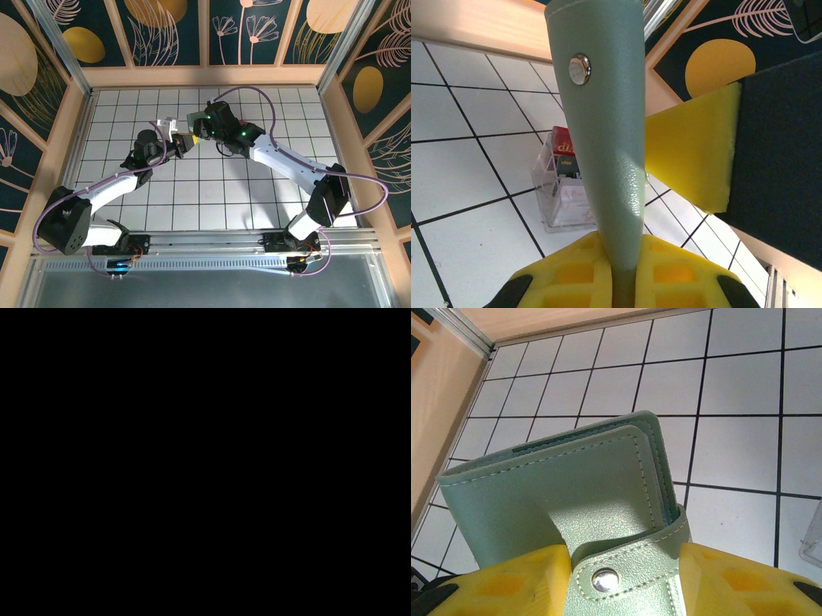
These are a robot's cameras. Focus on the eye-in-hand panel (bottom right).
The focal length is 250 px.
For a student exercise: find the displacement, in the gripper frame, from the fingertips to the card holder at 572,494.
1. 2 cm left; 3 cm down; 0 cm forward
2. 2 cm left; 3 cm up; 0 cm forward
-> 2
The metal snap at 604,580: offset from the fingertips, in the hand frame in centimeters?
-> 1 cm left; 0 cm down; 1 cm back
